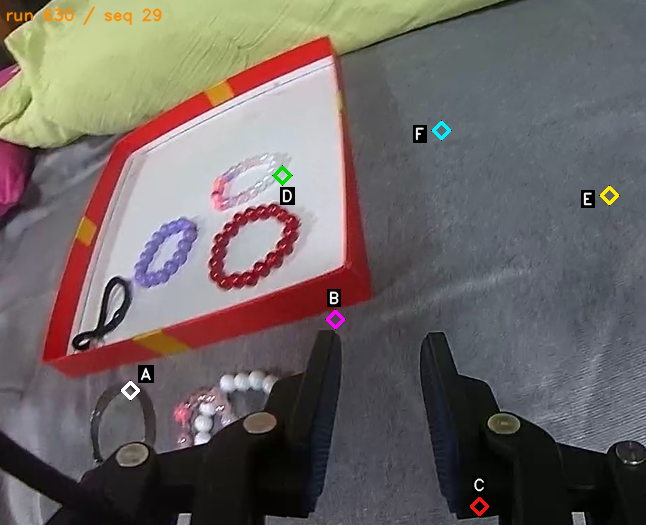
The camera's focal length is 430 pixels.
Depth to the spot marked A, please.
25.7 cm
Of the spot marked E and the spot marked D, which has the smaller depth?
the spot marked E
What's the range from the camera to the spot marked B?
21.7 cm
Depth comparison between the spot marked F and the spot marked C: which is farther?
the spot marked F
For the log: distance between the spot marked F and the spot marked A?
27.2 cm
